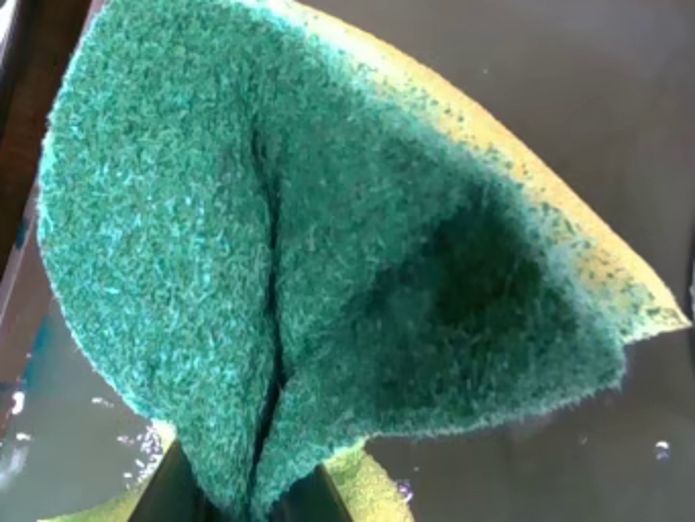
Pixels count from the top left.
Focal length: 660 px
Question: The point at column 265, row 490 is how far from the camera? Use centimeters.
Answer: Around 7.4 cm

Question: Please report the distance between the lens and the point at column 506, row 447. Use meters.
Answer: Around 0.242 m

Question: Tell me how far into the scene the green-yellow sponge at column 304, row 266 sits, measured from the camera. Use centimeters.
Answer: Around 7.7 cm

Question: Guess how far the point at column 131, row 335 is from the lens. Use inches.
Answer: Around 3.0 in

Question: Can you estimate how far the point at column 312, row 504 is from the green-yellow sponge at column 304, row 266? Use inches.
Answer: Around 1.0 in

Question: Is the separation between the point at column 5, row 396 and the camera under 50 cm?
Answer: Yes

